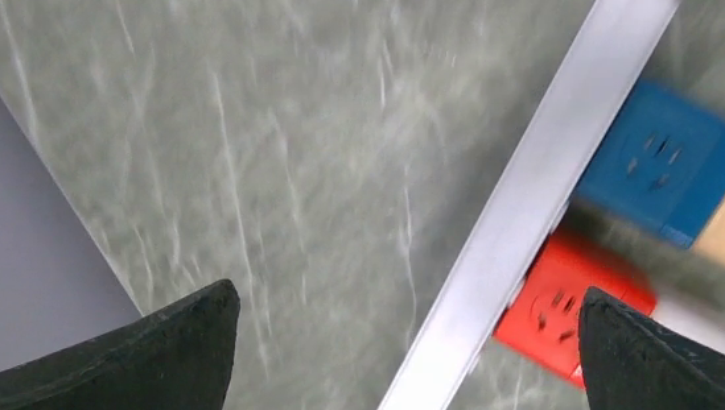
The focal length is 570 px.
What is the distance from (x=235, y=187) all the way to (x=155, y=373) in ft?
0.862

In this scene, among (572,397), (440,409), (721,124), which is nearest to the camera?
(721,124)

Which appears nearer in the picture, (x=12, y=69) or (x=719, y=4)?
(x=719, y=4)

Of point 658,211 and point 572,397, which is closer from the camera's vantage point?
point 658,211

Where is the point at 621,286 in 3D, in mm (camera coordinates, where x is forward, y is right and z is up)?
(255, 122, -39)

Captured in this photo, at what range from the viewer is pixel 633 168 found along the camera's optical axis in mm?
245

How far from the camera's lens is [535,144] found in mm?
239

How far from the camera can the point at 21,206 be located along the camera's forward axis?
0.403 metres

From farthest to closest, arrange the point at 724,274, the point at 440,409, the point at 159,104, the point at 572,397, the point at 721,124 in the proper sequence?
the point at 159,104
the point at 572,397
the point at 724,274
the point at 440,409
the point at 721,124

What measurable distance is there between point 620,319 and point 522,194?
0.452ft

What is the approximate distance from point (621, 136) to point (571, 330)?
9.5 centimetres

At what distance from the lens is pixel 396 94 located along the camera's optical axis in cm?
32.8

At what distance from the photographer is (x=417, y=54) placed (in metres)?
0.320

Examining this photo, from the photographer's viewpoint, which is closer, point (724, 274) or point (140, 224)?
point (724, 274)

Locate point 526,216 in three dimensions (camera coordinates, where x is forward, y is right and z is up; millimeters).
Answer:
(245, 72, -5)

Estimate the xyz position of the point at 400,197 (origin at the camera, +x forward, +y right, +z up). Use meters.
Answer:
(0.339, 0.024, 0.004)

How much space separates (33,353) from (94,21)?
0.660 feet

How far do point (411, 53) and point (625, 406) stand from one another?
9.90 inches

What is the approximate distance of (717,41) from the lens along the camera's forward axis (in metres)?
0.280

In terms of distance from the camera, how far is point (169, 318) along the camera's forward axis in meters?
0.117

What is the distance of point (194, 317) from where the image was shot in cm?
12.4

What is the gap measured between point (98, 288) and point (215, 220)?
0.110 meters

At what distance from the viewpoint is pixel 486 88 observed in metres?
0.315
